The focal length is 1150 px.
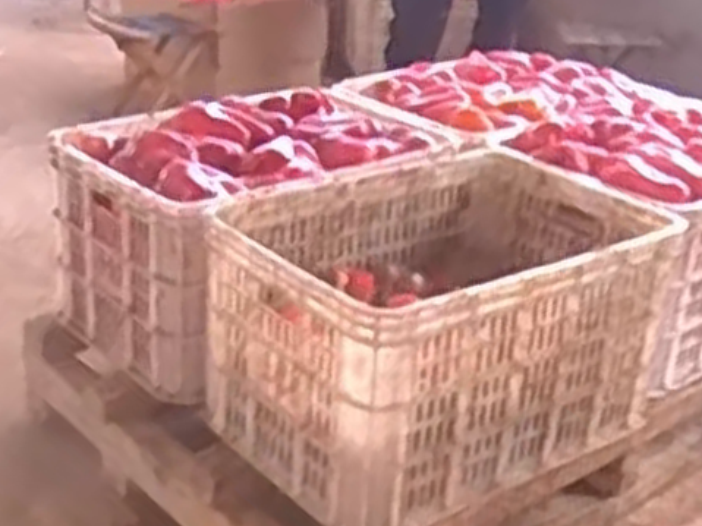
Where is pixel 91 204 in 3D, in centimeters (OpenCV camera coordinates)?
(-35.9, -8.1, 158.2)

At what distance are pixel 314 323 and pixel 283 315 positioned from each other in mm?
68

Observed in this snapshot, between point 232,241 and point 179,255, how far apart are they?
132mm

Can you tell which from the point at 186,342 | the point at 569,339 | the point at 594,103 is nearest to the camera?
the point at 569,339

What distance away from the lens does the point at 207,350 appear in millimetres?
1472

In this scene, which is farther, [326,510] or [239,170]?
[239,170]

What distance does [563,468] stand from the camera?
58.60 inches

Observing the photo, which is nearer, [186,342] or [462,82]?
[186,342]

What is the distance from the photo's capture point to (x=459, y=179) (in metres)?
1.673

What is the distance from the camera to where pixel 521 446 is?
140.8 cm

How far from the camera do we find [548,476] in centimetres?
147.2

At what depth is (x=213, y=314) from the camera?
1433mm

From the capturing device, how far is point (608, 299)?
4.579 ft

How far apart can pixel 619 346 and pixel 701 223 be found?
0.745ft

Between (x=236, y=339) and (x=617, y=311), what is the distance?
1.540ft

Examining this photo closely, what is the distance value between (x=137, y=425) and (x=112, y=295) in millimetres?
189

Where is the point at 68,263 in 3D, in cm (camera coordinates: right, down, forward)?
(-41.4, 0.0, 167.2)

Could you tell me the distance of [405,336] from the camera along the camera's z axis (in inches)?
46.93

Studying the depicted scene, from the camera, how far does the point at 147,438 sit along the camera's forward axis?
5.079 ft

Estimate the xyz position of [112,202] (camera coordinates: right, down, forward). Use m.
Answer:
(-0.323, -0.081, 1.543)

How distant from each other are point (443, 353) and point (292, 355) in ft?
0.583

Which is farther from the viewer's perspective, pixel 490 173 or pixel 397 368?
pixel 490 173

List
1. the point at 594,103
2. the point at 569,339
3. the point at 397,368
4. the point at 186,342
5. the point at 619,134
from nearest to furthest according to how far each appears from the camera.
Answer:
1. the point at 397,368
2. the point at 569,339
3. the point at 186,342
4. the point at 619,134
5. the point at 594,103
